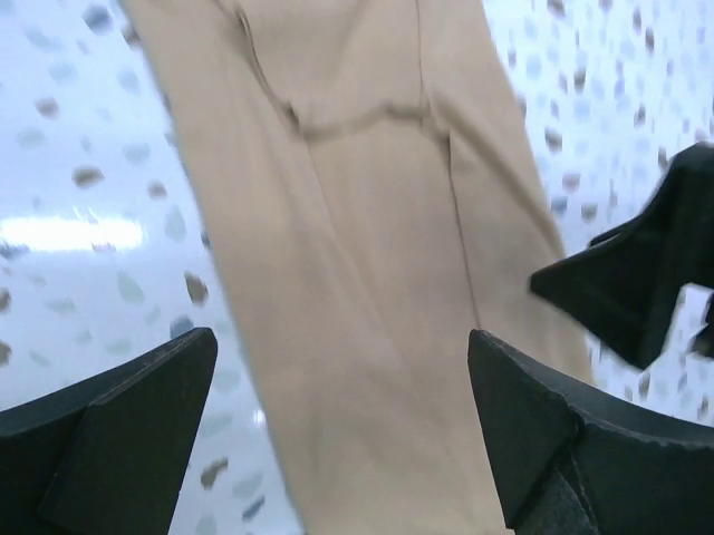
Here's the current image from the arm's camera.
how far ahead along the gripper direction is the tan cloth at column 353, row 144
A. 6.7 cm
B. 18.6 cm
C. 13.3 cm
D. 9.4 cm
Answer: B
